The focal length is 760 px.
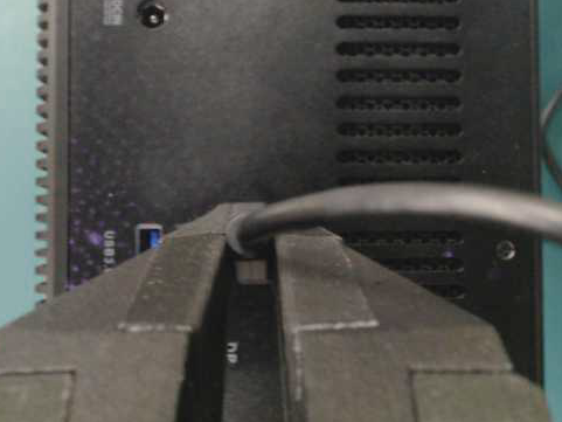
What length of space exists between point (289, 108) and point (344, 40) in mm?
22

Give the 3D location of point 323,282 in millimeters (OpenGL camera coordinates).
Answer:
(6, -11, -110)

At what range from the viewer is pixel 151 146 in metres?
0.183

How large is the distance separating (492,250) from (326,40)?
0.067 metres

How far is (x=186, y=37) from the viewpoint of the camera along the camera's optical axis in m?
0.185

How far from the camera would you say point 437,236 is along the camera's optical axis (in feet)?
0.617

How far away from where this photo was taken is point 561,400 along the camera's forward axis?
1.387 ft

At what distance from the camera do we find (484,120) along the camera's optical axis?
189 millimetres

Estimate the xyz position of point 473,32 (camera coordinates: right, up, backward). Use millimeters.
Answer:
(48, 45, -190)

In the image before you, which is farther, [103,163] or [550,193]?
[550,193]

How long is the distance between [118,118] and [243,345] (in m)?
0.064

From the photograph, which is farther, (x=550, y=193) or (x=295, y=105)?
(x=550, y=193)

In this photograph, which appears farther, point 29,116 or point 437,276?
point 29,116

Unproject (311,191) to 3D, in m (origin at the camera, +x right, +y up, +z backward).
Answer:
(0.007, 0.005, -0.186)

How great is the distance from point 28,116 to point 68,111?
24.8 cm

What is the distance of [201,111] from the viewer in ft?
0.605

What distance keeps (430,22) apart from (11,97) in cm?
29.0

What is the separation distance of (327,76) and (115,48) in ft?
0.174

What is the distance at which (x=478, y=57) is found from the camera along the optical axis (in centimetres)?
19.0

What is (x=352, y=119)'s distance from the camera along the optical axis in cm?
18.7

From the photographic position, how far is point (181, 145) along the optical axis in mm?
184
